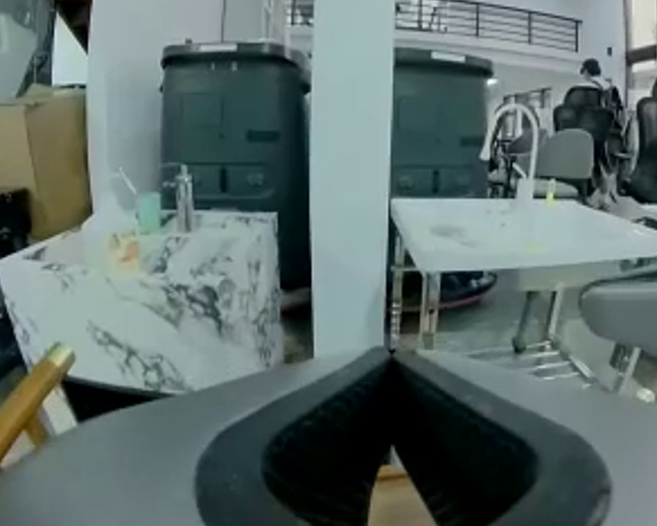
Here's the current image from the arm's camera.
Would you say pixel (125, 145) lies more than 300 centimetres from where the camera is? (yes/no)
No.
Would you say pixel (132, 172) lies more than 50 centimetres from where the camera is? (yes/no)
Yes.
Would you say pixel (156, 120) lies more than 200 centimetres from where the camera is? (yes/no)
No.
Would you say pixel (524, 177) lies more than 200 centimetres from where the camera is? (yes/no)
No.
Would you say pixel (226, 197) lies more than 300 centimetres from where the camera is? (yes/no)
No.
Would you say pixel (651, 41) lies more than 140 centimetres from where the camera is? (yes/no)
Yes.
